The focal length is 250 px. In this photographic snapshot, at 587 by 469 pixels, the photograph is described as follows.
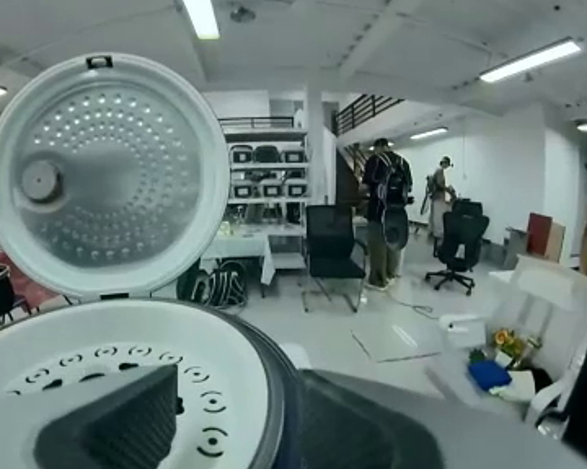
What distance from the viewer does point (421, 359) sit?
66.21 inches

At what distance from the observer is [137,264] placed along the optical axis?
225mm

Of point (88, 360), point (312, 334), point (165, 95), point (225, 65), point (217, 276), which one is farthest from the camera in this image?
point (225, 65)

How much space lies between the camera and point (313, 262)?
2295 millimetres

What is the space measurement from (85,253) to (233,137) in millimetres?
3012

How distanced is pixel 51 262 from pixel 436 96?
16.337 ft

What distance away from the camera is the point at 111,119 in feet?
0.652

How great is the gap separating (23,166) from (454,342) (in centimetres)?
147.2

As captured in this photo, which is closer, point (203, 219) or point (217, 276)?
point (203, 219)

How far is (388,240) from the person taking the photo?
243.7 centimetres

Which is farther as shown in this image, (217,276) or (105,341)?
(217,276)

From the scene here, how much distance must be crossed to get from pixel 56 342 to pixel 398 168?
2.708 metres

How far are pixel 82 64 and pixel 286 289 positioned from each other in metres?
2.743

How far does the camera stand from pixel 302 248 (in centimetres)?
374.3

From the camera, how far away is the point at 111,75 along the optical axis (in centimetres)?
18.8

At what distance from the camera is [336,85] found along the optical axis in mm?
3380

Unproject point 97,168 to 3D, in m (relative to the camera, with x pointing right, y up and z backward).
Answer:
(-0.196, 0.073, -0.197)

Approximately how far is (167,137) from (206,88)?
361.3cm

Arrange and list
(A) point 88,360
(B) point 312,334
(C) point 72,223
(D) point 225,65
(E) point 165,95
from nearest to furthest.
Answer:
(A) point 88,360 < (C) point 72,223 < (E) point 165,95 < (B) point 312,334 < (D) point 225,65

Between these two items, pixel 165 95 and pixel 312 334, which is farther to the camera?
pixel 312 334

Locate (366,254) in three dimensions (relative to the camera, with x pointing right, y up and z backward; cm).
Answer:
(65.1, -17.7, -223.1)

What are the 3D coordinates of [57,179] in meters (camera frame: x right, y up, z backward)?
(-0.228, 0.061, -0.173)

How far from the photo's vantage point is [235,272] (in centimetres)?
234.1
